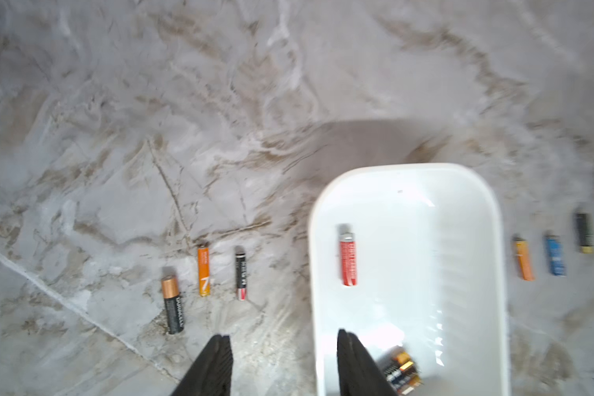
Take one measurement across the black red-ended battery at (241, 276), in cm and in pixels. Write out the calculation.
True span ≈ 4.4 cm
Edges: (241, 251), (241, 300)
Apparent span = 300 - 251 = 49 px
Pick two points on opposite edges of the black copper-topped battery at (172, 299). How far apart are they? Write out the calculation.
True span ≈ 5.0 cm
Edges: (169, 276), (177, 333)
Apparent span = √((177 - 169)² + (333 - 276)²) = 58 px
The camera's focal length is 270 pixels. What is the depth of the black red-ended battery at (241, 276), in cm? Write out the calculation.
Depth = focal length · true span / apparent span = 270 · 4.4 / 49 = 24.2 cm
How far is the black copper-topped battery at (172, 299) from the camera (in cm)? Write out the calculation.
Depth = focal length · true span / apparent span = 270 · 5.0 / 58 = 23.3 cm
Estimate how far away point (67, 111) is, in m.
0.24
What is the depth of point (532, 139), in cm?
29.2
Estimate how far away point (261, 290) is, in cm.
25.9
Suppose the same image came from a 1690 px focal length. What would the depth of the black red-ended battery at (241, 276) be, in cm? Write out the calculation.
Depth = focal length · true span / apparent span = 1690 · 4.4 / 49 = 151.8 cm
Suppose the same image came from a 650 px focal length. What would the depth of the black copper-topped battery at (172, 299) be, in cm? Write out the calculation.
Depth = focal length · true span / apparent span = 650 · 5.0 / 58 = 56.0 cm
